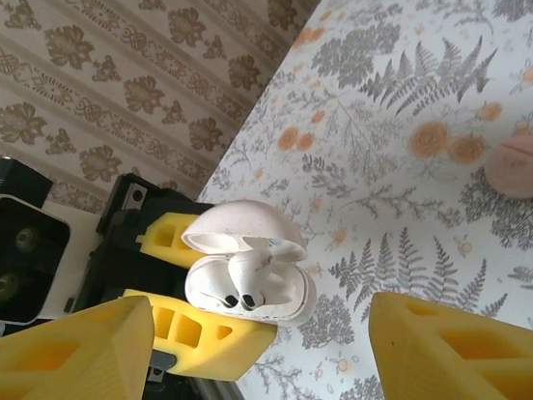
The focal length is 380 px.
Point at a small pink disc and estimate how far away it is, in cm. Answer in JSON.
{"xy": [524, 165], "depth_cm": 27.0}
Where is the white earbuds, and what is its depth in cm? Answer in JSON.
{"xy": [235, 279], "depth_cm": 13.1}
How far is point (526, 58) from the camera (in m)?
0.331
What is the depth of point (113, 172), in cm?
66.6
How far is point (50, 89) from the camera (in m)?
0.589
